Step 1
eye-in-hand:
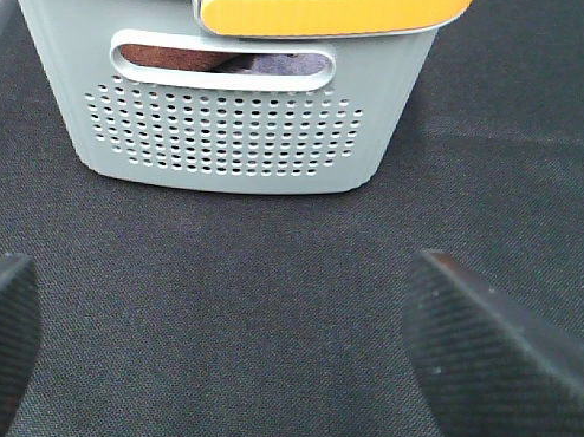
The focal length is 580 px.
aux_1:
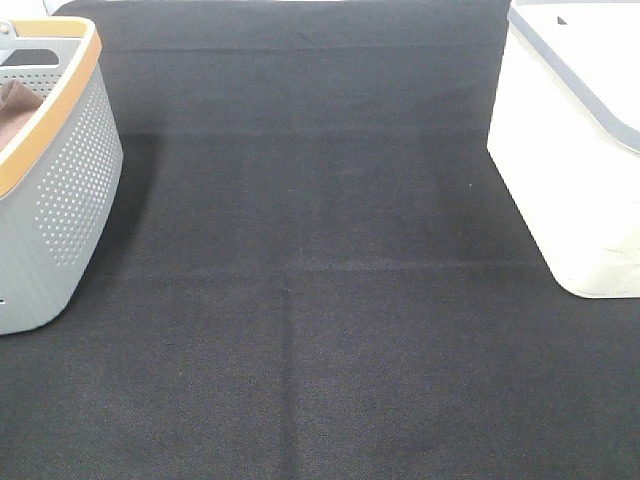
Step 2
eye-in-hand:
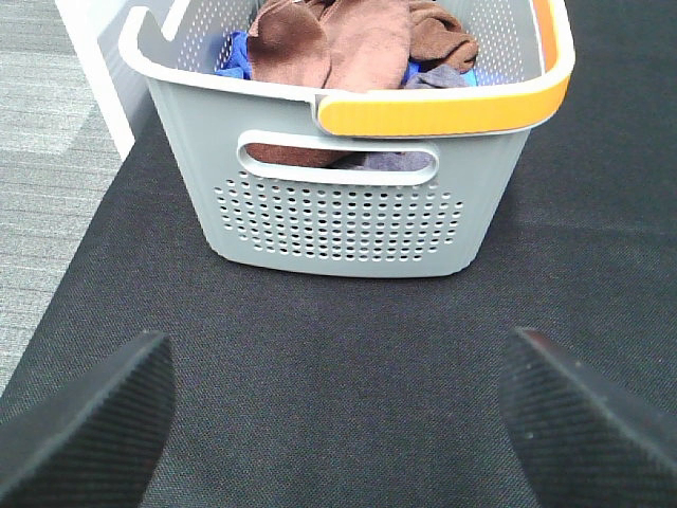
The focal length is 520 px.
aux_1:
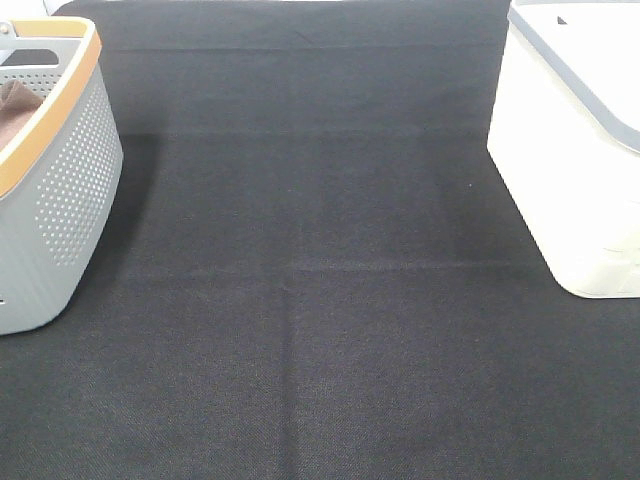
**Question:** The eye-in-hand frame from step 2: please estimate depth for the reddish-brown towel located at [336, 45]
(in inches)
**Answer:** 19.5 inches

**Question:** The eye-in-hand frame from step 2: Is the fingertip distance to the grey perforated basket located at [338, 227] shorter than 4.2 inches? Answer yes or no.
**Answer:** No

